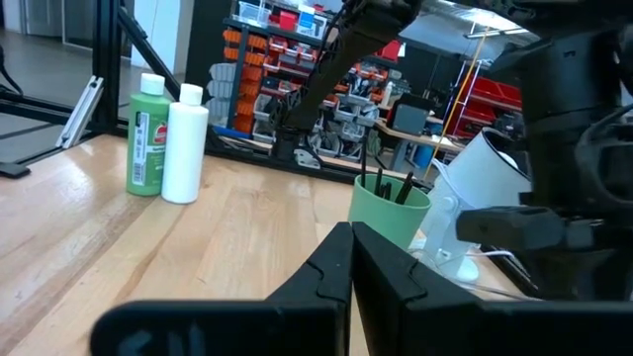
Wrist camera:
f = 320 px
I'm curious how long the white bottle seen at (188, 122) is. Round it. Say it as you would aloud.
sixteen centimetres
If you measured the green bottle seen at (148, 104) with a tape, what would you get along its longest side? Round it. Say it as you would aloud.
sixteen centimetres
Measure the white bottle seen at (188, 122) to the green bottle seen at (148, 104), straight line. Round it. Say it as you would aloud.
five centimetres
